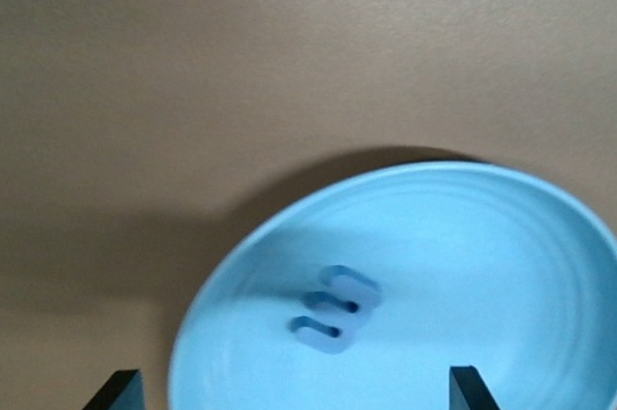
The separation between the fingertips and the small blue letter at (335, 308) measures five centimetres.
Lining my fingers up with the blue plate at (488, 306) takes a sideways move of eight centimetres to the right.
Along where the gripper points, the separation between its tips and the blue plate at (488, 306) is seven centimetres.
